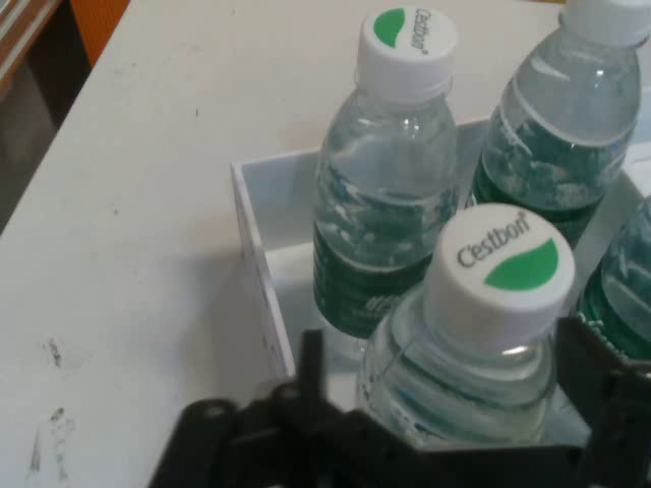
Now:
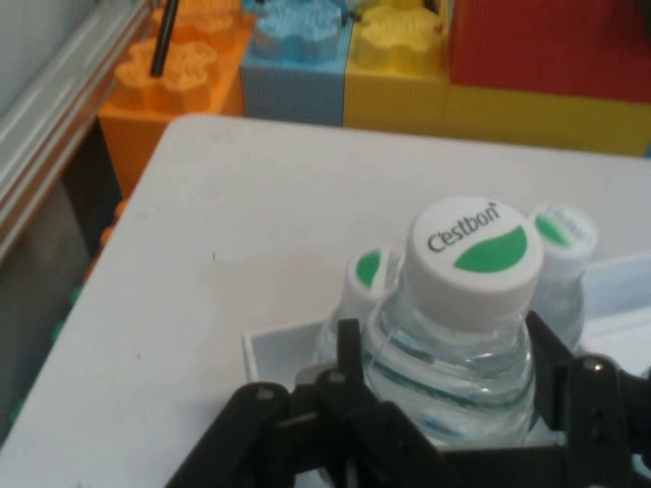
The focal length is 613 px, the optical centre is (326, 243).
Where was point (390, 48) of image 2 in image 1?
out of view
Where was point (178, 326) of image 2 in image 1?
[159, 183]
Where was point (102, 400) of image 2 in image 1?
[75, 255]
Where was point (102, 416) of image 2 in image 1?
[76, 272]
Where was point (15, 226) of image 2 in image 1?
out of view
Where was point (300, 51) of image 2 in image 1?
out of view
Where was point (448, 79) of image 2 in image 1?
out of view
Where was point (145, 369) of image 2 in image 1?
[124, 225]
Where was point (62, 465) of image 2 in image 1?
[32, 321]
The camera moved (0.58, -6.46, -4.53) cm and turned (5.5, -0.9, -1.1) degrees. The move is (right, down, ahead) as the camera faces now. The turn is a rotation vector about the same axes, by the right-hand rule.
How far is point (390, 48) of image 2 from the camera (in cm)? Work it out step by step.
Same point in image 1: out of view, so can't triangulate
Estimated depth ≈ 87.5 cm
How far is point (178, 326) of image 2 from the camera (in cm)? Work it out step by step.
Same point in image 1: (159, 183)
Lens distortion: small
Without the rotation = (159, 183) rotated by (-5.5, 0.9, 1.1) degrees = (171, 239)
Parallax in y = 239 - 326 = -87 px
Pixels from centre = 239 - 243 = -4 px
Depth = (focal length * move down - pixels from centre * move ahead) / parallax = (613 * (-6.46) - (-4) * (-4.53)) / (-87) = (-3959.98 - 18.12) / (-87) = -3978.1 / (-87) = 45.7 cm
